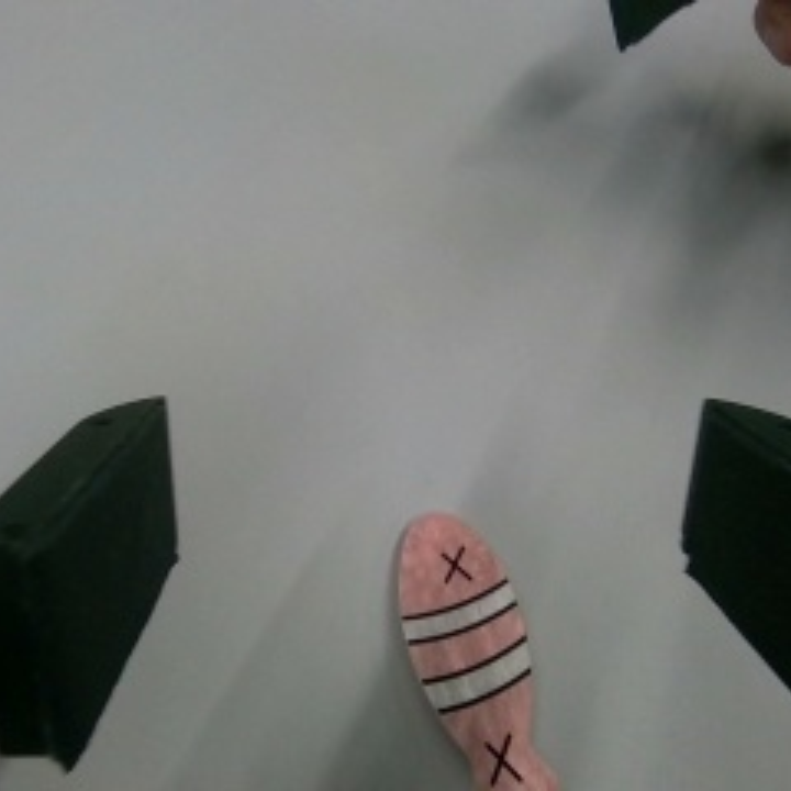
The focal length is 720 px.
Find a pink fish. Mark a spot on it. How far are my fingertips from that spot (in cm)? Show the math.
Where the fingertips would meet: at (430, 443), depth ≈ 11.4 cm
Pink fish: at (459, 608), depth ≈ 13.8 cm
Ahead = object depth - fingertip depth = 13.8 - 11.4 = 2.4 cm
Right of the fingertips ≈ 0.8 cm
Down from the fingertips ≈ 3.3 cm
Straight-line distance = √(ahead² + right² + down²) = √(2.4² + 0.8² + 3.3²) = 4.2 cm
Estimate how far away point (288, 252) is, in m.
0.198
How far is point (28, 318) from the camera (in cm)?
17.2
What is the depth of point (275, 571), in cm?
14.3
